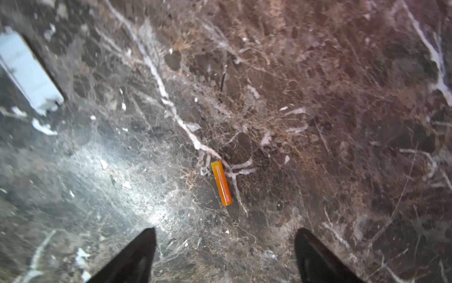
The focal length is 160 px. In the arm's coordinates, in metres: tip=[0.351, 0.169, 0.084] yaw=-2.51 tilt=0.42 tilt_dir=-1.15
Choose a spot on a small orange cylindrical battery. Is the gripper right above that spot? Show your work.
Small orange cylindrical battery: pixel (217, 166)
Where the gripper would land: (215, 194)
Offset right in the image ≈ 0.001 m
Offset up in the image ≈ 0.027 m
Image right, in the arm's axes = (cos(yaw), sin(yaw)) = (cos(-2.51), sin(-2.51)) = (-0.807, -0.590)
Image up, in the arm's axes = (-sin(yaw), cos(yaw)) = (0.590, -0.807)
Move = offset right × image right + offset up × image up = 0.001 × (-0.807, -0.590) + 0.027 × (0.590, -0.807) = (0.015, -0.022) m
New position = tip + move = (0.351, 0.169) + (0.015, -0.022) = (0.366, 0.147) m
Length of the move = √(0.015² + (-0.022)²) = 0.027 m
Lined up (within 0.02 m)? 0.027 ≥ 0.02, so no
